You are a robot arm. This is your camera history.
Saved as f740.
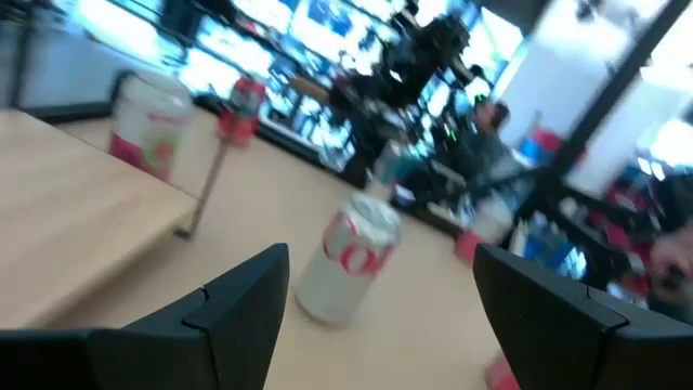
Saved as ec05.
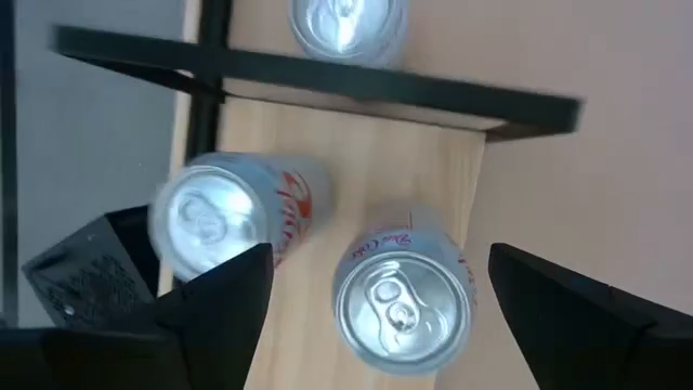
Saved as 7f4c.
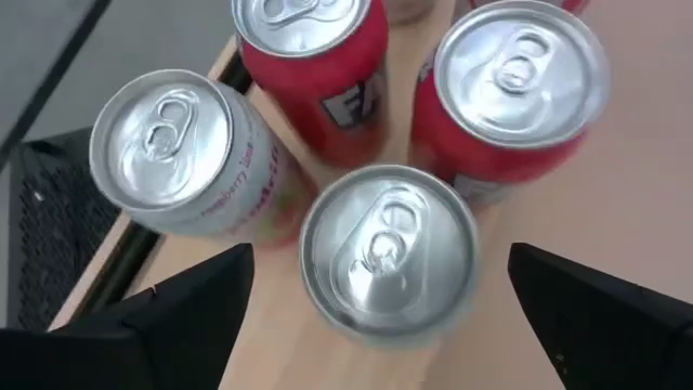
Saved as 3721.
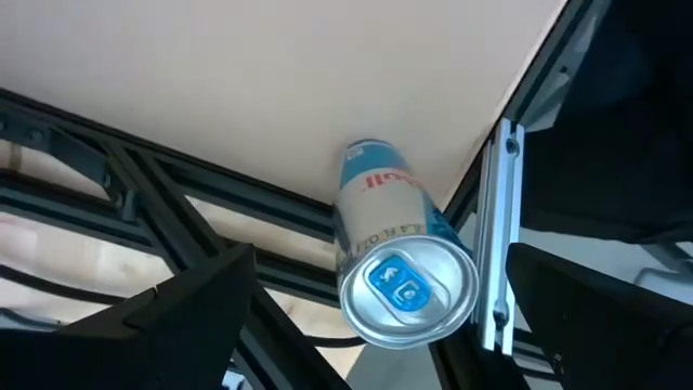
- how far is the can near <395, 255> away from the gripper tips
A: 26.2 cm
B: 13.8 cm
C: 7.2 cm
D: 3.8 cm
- D
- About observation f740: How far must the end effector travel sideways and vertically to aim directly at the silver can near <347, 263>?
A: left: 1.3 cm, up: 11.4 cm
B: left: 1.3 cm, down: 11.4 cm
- B
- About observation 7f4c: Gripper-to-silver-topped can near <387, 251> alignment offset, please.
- Right: 0.2 cm, up: 0.2 cm.
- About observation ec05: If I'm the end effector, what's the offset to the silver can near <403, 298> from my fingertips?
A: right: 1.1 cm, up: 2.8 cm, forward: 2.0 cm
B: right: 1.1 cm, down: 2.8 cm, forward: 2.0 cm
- B
